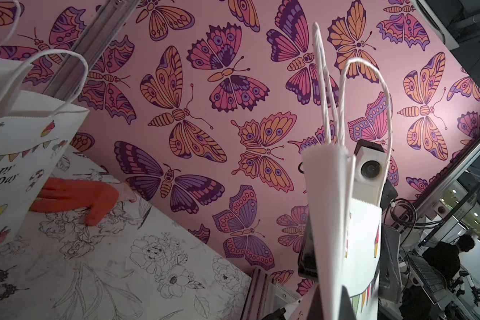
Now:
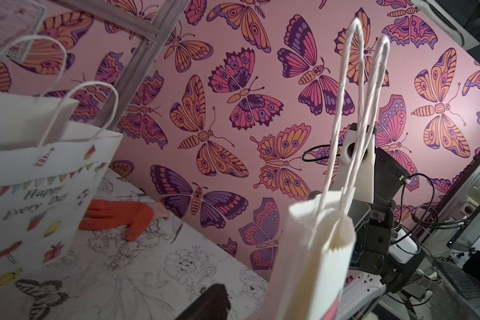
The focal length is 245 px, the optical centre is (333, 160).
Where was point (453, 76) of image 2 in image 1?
[440, 80]
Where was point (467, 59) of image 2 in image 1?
[455, 65]
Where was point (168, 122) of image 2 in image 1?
[137, 95]
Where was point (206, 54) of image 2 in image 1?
[187, 25]
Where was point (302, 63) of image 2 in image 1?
[293, 48]
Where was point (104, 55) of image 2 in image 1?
[62, 10]
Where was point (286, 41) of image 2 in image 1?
[277, 22]
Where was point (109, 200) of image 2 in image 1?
[65, 179]
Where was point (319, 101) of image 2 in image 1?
[307, 91]
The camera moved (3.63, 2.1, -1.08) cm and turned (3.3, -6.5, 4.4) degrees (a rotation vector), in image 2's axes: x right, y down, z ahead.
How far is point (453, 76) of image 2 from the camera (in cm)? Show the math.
Match in image 1: (440, 80)
Lens distortion: small, but non-square pixels can throw off triangulation
Estimated depth ≈ 74.0 cm
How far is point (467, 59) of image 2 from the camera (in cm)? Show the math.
Match in image 1: (455, 65)
Lens distortion: small, but non-square pixels can throw off triangulation
Estimated depth ≈ 73.3 cm
